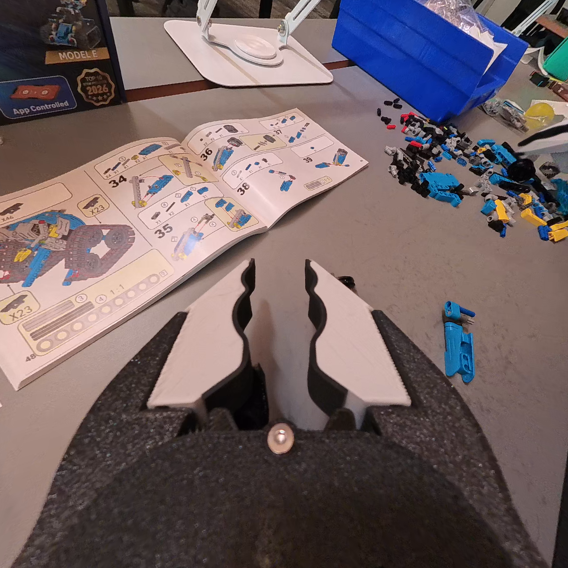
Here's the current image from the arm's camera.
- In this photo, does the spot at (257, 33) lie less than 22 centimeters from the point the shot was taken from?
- No
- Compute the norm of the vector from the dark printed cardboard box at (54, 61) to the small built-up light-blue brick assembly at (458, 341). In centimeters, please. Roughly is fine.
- 39 centimeters
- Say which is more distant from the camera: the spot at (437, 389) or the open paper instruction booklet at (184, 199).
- The open paper instruction booklet at (184, 199)
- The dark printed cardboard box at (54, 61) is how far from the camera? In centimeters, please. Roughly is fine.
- 19 centimeters
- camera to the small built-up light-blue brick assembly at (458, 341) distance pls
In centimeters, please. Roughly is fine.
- 19 centimeters
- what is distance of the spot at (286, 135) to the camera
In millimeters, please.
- 286 millimeters
